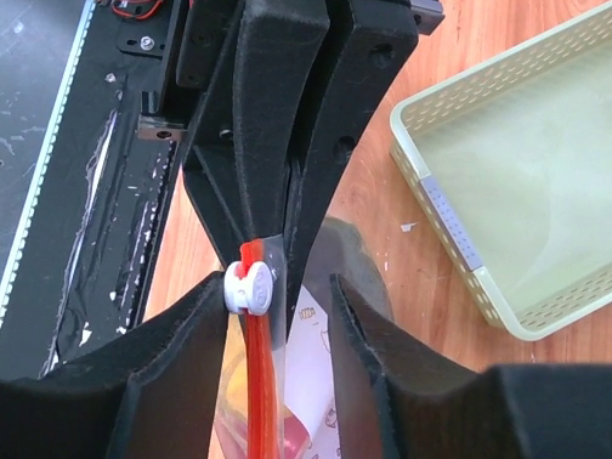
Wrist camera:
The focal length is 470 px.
What distance separates the spot at pixel [268, 80] from the camera?
128 millimeters
The spot at pixel [205, 369] — depth?
109 millimeters
Work out how far the spot at pixel [136, 24] is from the camera's viewpoint.
487 millimeters
